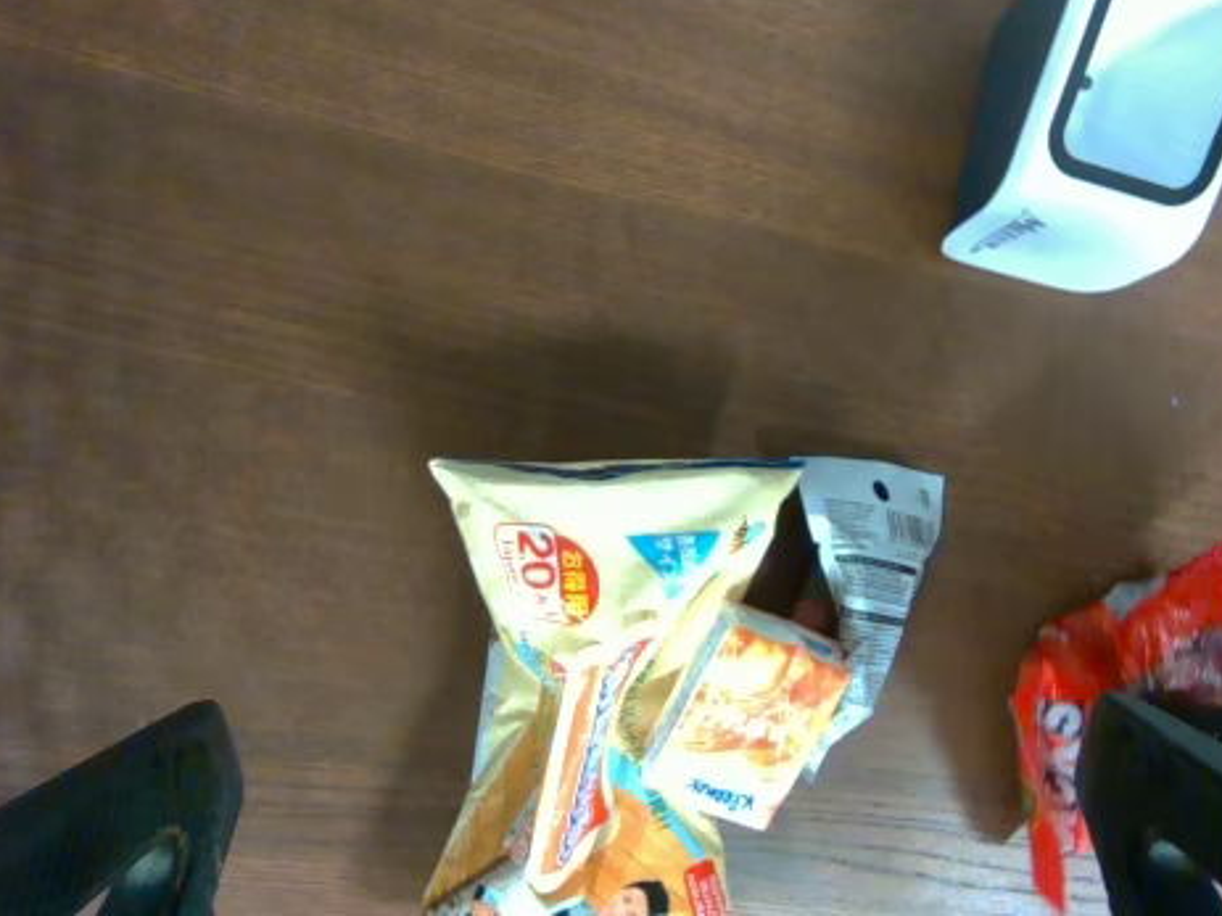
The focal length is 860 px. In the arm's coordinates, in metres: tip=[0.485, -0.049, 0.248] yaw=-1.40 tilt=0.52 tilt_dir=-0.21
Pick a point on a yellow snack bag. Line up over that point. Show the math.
Yellow snack bag: at (613, 547)
Where the gripper would land: (542, 561)
Error right in the image ~ 0.023 m
Error up in the image ~ 0.003 m
Image right, in the arm's axes = (cos(yaw), sin(yaw)) = (cos(-1.40), sin(-1.40)) = (0.170, -0.985)
Image up, in the arm's axes = (-sin(yaw), cos(yaw)) = (0.985, 0.170)
Move = error right * image right + error up * image up = 0.023 * (0.170, -0.985) + 0.003 * (0.985, 0.170) = (0.007, -0.022) m
New position = tip + move = (0.485, -0.049) + (0.007, -0.022) = (0.492, -0.071) m
Length of the move = sqrt(0.007**2 + (-0.022)**2) = 0.023 m
Already lined up (within 0.02 m)? 0.023 >= 0.02, so no
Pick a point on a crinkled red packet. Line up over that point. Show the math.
Crinkled red packet: at (1157, 640)
Where the gripper would land: (542, 561)
Error right in the image ~ 0.258 m
Error up in the image ~ -0.040 m
Image right, in the arm's axes = (cos(yaw), sin(yaw)) = (cos(-1.40), sin(-1.40)) = (0.170, -0.985)
Image up, in the arm's axes = (-sin(yaw), cos(yaw)) = (0.985, 0.170)
Move = error right * image right + error up * image up = 0.258 * (0.170, -0.985) + (-0.040) * (0.985, 0.170) = (0.004, -0.261) m
New position = tip + move = (0.485, -0.049) + (0.004, -0.261) = (0.489, -0.310) m
Length of the move = sqrt(0.004**2 + (-0.261)**2) = 0.261 m
Already lined up (within 0.02 m)? 0.261 >= 0.02, so no
